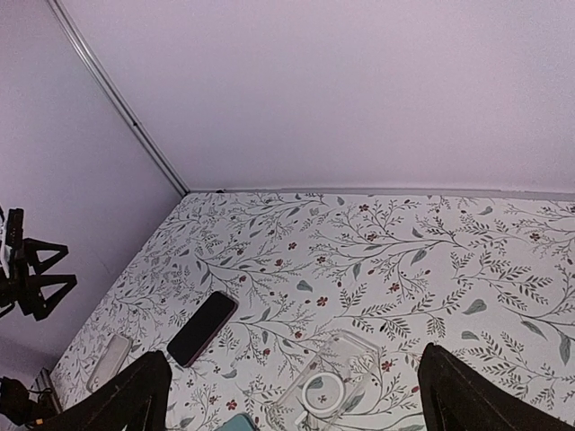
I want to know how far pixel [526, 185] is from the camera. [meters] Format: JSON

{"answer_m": 0.397}

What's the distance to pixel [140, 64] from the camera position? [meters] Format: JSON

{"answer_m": 0.629}

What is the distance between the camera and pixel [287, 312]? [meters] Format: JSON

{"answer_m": 0.446}

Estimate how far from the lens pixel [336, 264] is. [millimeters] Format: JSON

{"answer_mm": 474}

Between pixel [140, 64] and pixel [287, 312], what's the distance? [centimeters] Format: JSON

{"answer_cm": 65.7}

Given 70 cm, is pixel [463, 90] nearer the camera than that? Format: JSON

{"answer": true}

